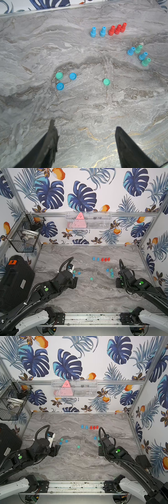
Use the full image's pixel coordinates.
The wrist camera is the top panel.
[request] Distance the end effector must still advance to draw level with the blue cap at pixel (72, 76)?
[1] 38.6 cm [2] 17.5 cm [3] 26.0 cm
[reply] [3] 26.0 cm
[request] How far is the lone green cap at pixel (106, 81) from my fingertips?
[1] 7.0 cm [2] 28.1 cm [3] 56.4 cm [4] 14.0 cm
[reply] [2] 28.1 cm
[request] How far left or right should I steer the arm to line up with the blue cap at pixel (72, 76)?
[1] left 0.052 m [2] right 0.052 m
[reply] [1] left 0.052 m
